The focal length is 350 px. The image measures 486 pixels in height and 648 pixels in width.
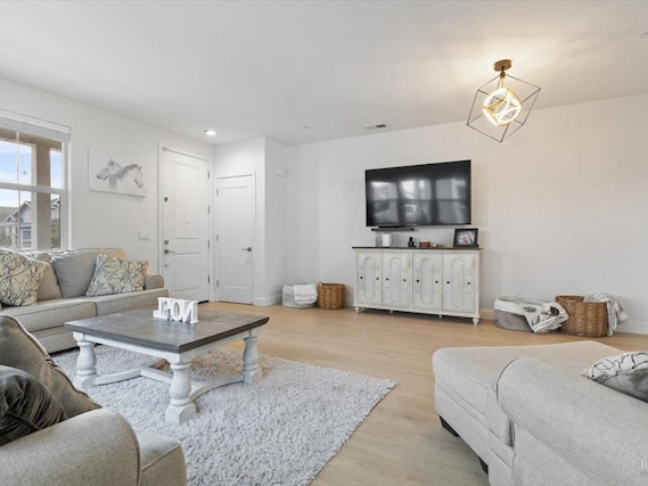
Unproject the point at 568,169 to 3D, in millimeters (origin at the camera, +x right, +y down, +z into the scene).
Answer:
(2845, -860, 4084)

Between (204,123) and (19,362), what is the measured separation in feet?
14.6

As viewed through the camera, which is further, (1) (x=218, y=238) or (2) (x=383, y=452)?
(1) (x=218, y=238)

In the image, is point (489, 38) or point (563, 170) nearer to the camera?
point (489, 38)

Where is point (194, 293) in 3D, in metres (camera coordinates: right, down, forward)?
(-1.99, 0.77, 5.42)

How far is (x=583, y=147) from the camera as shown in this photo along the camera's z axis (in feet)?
13.2

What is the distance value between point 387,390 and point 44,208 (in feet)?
13.0

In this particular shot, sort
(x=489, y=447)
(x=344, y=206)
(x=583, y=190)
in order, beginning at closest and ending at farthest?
(x=489, y=447)
(x=583, y=190)
(x=344, y=206)

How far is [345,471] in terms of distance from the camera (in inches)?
59.7

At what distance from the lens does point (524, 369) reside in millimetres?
1099

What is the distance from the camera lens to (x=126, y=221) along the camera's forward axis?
14.7 ft

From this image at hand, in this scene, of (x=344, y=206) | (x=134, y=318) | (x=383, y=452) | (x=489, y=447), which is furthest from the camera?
(x=344, y=206)

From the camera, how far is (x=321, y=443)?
170cm

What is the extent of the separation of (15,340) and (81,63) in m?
3.23

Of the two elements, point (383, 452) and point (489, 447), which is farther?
point (383, 452)

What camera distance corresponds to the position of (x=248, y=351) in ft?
7.78

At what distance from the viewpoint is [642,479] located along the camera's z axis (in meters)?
0.69

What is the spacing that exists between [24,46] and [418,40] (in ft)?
10.2

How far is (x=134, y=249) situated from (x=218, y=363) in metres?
2.58

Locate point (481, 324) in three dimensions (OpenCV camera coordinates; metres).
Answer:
(1.85, 0.97, 4.14)

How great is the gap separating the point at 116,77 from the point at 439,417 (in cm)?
390

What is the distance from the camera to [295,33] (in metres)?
2.65

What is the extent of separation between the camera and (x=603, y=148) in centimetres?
393
